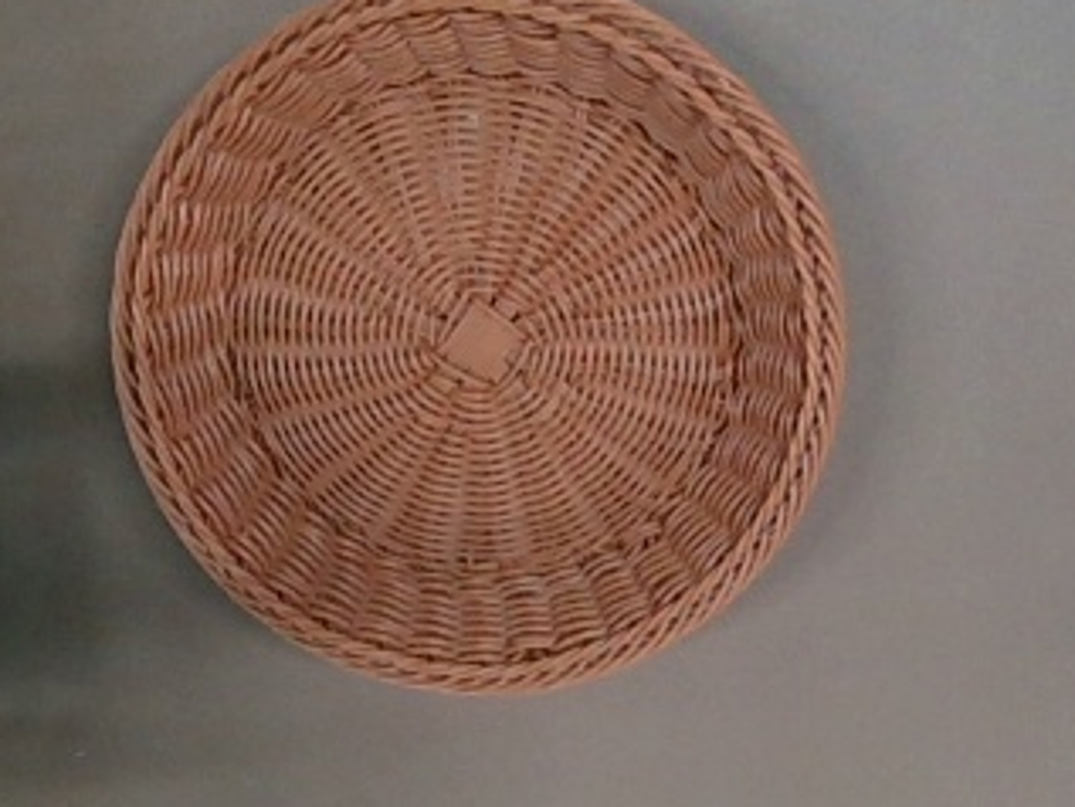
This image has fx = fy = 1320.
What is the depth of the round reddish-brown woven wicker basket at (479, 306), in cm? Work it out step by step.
Actual size ~ 28.9 cm
Edge pixels: (113, 330), (842, 330)
Size in the image = 842 - 113 = 729 px
Depth = focal length * actual size / size in the image = 1320 * 28.9 / 729 = 52.3 cm
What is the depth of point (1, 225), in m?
0.57
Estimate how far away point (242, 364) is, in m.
0.57
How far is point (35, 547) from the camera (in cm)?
61.7
